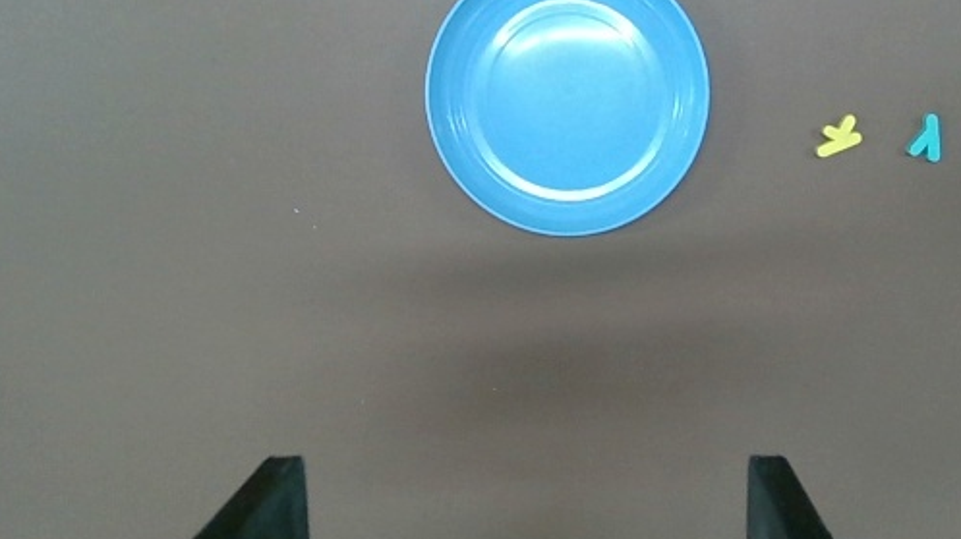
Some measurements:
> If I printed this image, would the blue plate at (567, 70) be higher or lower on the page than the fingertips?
Higher.
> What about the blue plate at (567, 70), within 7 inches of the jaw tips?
No.
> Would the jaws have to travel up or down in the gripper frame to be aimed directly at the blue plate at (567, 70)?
Up.
